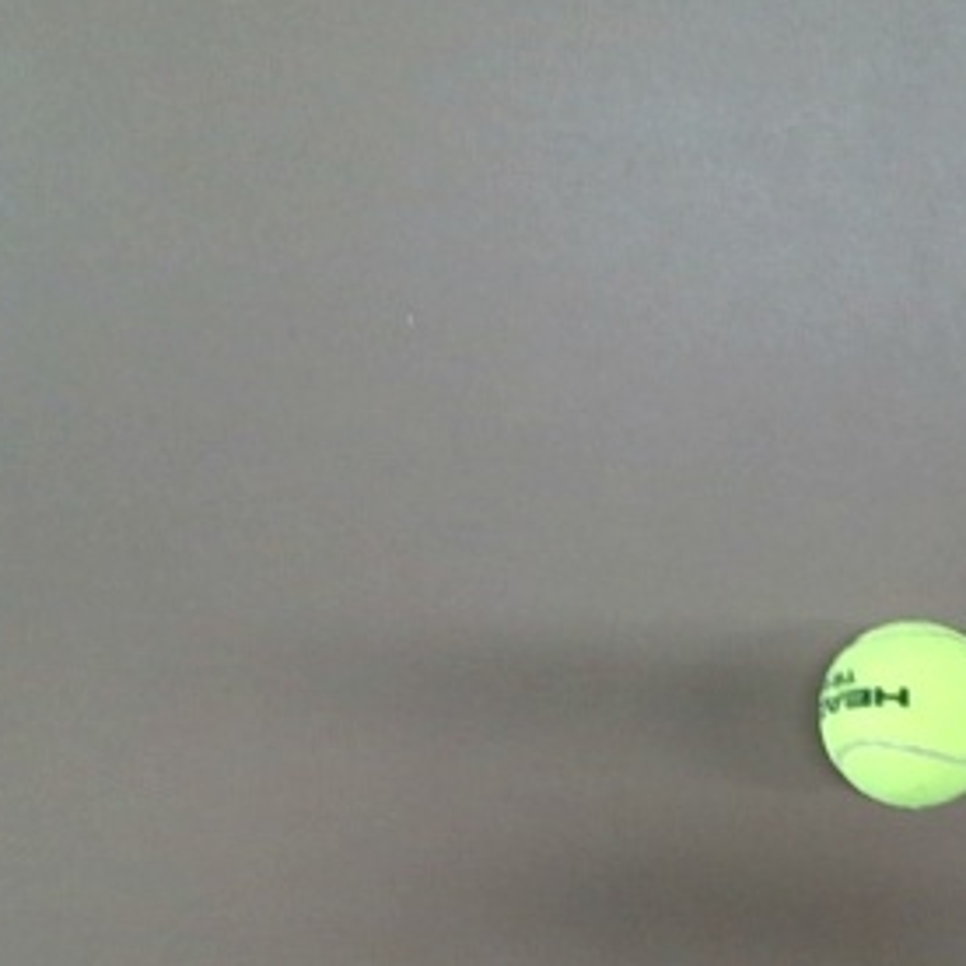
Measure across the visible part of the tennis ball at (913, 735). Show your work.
Physical span ≈ 6.4 cm
Edges: (913, 621), (913, 806)
Apparent span = 806 - 621 = 185 px
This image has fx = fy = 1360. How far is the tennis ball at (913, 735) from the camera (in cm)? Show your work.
Depth = focal length · physical span / apparent span = 1360 · 6.4 / 185 = 47.0 cm
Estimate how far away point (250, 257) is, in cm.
49.9
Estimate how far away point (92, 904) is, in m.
0.563
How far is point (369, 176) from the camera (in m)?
0.488
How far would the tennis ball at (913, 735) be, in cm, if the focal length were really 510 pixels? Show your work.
Depth = focal length · physical span / apparent span = 510 · 6.4 / 185 = 17.6 cm
